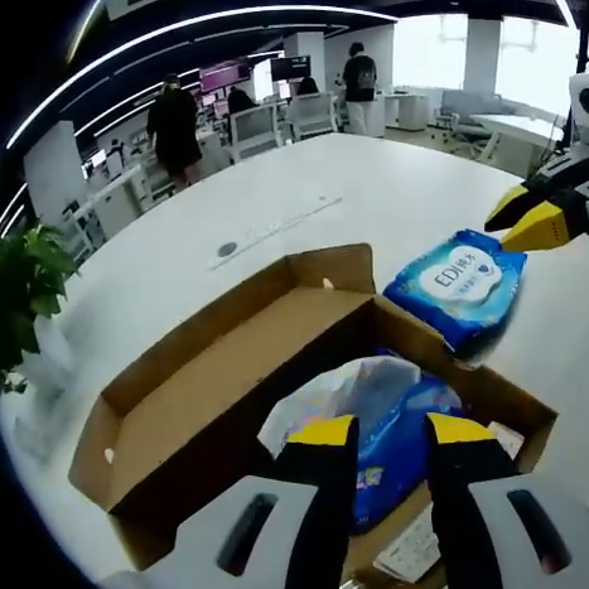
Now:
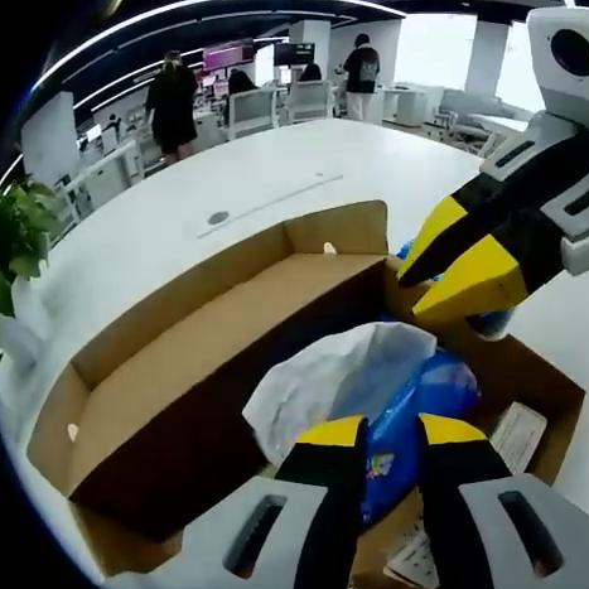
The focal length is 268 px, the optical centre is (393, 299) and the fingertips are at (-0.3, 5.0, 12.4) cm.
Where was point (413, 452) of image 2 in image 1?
[400, 465]
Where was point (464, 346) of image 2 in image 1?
[447, 373]
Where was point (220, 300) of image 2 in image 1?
[234, 335]
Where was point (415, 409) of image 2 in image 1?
[403, 428]
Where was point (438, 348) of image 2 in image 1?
[424, 375]
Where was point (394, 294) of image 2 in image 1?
[384, 327]
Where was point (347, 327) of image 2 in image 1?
[339, 363]
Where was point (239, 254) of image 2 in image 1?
[248, 289]
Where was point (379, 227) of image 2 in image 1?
[366, 268]
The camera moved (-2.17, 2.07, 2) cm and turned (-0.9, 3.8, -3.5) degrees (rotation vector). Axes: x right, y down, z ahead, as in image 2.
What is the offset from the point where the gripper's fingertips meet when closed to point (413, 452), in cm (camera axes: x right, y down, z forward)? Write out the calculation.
Same point in image 1: (400, 465)
Lens distortion: noticeable, but triangulation still works here
With the camera's turn undone = (400, 465) rotated by (0.9, -3.8, 3.5) degrees = (372, 459)
Shift in x = 372 - 413 = -41 px
Pixels from centre = 372 - 393 = -21 px
Depth = (focal length × move right - pixels from centre × move ahead) / shift = (268 × (-2.17) - (-21) × 2) / (-41) = (-581.56 - (-42)) / (-41) = -539.56 / (-41) = 13.2 cm
Right of the camera ≈ 1.1 cm
Down from the camera ≈ 8.5 cm
Offset = (right, down, depth) - fingertips = (1.1, 8.5, 13.2) - (-0.3, 5.0, 12.4) = (1.4, 3.5, 0.8) cm
Would the fingertips close on that exact spot? no
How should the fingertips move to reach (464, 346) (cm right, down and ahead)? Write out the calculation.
Same point in image 1: (447, 373)
Lens distortion: small
With the camera's turn undone = (447, 373) rotated by (0.9, -3.8, 3.5) degrees = (424, 370)
Shift in x = 424 - 464 = -40 px
Pixels from centre = 424 - 393 = 31 px
Depth = (focal length × move right - pixels from centre × move ahead) / shift = (268 × (-2.17) - 31 × 2) / (-40) = (-581.56 - 62) / (-40) = -643.56 / (-40) = 16.1 cm
Right of the camera ≈ 4.5 cm
Down from the camera ≈ 2.9 cm
Offset = (right, down, depth) - fingertips = (4.5, 2.9, 16.1) - (-0.3, 5.0, 12.4) = (4.8, -2.1, 3.7) cm
Would the fingertips close on that exact spot? no
